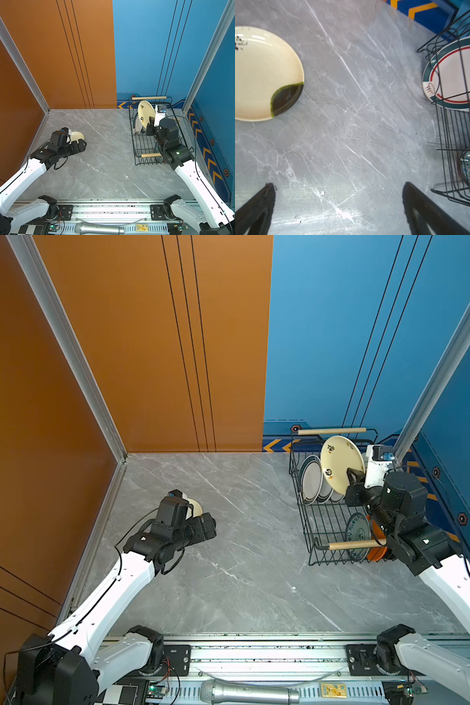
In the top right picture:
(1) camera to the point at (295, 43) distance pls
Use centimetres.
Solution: roughly 25.6cm
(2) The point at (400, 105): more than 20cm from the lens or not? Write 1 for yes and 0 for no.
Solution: 1
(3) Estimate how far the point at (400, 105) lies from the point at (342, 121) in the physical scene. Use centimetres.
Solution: roughly 18.0cm
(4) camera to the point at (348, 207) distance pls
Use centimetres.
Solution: roughly 25.4cm
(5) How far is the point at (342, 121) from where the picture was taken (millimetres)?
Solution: roughly 277mm
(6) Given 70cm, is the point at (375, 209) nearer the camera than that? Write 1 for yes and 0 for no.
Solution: 1
